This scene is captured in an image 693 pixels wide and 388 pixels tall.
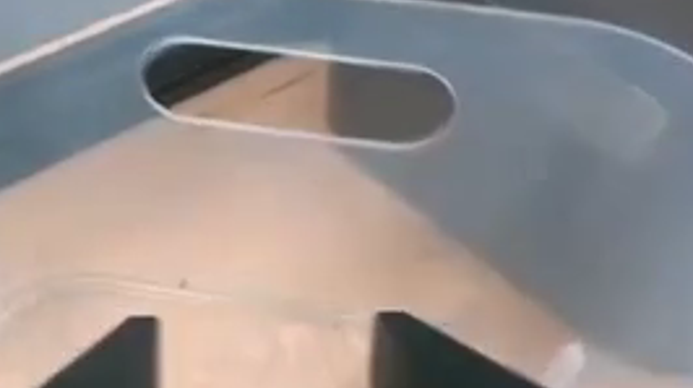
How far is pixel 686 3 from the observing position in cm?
31.6

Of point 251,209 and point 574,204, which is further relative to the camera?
point 251,209

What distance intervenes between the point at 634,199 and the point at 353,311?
0.225ft

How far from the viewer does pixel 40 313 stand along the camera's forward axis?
0.191 m

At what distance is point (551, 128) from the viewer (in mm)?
171

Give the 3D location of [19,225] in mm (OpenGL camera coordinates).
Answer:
(-84, -8, -206)

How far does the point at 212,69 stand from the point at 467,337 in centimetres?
9.9

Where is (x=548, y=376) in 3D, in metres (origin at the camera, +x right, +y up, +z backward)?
(0.046, -0.042, -0.206)

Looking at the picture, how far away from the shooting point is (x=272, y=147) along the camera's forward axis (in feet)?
0.777

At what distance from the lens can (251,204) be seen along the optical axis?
0.225m

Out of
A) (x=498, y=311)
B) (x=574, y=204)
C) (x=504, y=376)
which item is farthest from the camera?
(x=498, y=311)

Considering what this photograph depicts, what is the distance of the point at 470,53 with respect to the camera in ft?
0.537

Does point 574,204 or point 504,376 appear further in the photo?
point 574,204

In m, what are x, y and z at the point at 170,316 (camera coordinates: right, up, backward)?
(-0.042, -0.029, -0.197)

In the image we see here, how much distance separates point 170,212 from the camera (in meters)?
0.218

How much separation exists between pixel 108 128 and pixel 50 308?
52mm

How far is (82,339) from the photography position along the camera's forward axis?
189 mm

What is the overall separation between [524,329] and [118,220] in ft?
0.343

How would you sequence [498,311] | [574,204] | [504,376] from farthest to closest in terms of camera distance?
[498,311], [574,204], [504,376]

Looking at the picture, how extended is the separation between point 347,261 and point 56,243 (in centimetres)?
7.4

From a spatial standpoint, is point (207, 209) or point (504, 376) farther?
point (207, 209)

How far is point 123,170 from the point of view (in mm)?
222
